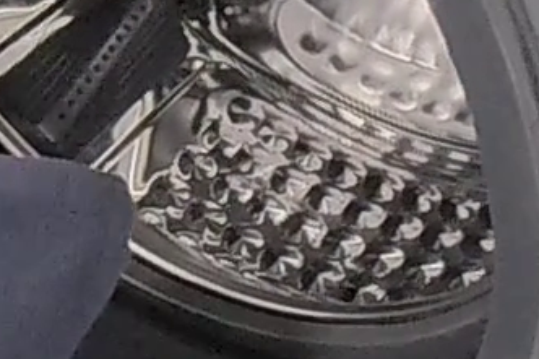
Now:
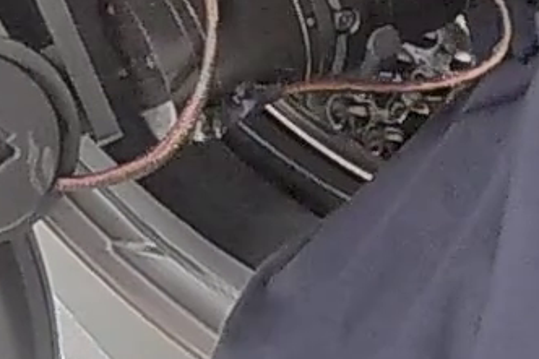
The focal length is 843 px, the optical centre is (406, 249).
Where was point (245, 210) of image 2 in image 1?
hidden
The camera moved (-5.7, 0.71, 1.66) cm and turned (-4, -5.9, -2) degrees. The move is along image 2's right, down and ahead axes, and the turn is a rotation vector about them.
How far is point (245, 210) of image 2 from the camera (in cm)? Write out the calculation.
Match in image 1: hidden, so can't triangulate
Depth by eye ≈ 34.2 cm
